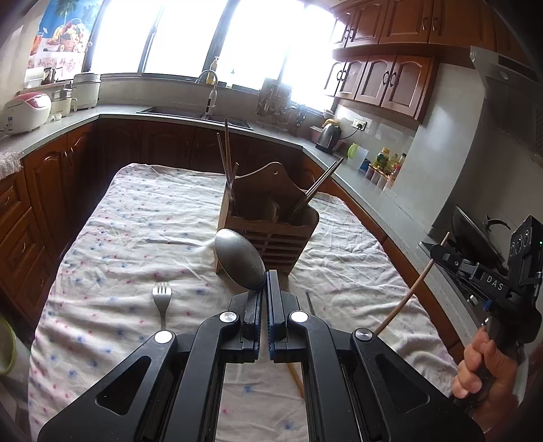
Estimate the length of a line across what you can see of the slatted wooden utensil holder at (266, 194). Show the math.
Physical size ≈ 15.6 cm
Edge pixels: (233, 184), (307, 243)
Size in the image = sqrt((307 - 233)^2 + (243 - 184)^2) = 95 px
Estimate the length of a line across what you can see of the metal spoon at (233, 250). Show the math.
Physical size ≈ 3.7 cm
Edge pixels: (218, 231), (261, 286)
Size in the image = sqrt((261 - 218)^2 + (286 - 231)^2) = 70 px
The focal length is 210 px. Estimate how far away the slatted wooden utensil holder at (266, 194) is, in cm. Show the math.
Depth = focal length * physical size / size in the image = 210 * 15.6 / 95 = 34.5 cm
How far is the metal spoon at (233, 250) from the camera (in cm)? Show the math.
Depth = focal length * physical size / size in the image = 210 * 3.7 / 70 = 11.1 cm
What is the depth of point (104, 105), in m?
1.19
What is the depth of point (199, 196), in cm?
52.5
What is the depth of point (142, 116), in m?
1.02
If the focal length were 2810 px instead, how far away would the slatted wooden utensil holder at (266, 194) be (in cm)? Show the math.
Depth = focal length * physical size / size in the image = 2810 * 15.6 / 95 = 461.4 cm
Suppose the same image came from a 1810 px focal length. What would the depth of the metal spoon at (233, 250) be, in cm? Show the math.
Depth = focal length * physical size / size in the image = 1810 * 3.7 / 70 = 95.7 cm
